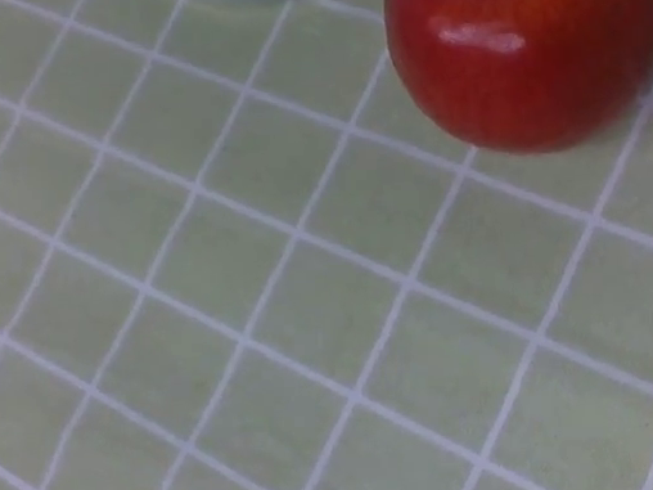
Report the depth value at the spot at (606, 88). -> 12.2 inches
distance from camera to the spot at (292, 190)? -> 15.9 inches
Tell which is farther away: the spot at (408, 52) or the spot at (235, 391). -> The spot at (235, 391)
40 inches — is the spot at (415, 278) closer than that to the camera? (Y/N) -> Y
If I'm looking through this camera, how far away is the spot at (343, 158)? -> 15.6 inches
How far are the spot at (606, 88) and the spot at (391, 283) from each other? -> 3.9 inches
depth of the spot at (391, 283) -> 14.7 inches
